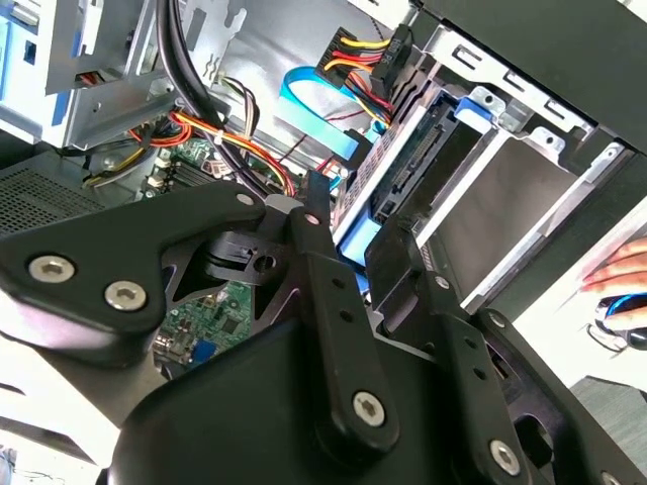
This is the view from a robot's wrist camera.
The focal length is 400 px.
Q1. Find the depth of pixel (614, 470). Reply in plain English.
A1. Roughly 0.081 metres.

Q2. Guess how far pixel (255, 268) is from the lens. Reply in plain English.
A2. About 0.108 metres from the camera.

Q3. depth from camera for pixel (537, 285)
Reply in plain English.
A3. Depth: 0.204 metres.

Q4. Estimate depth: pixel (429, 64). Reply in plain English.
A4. Around 0.240 metres.

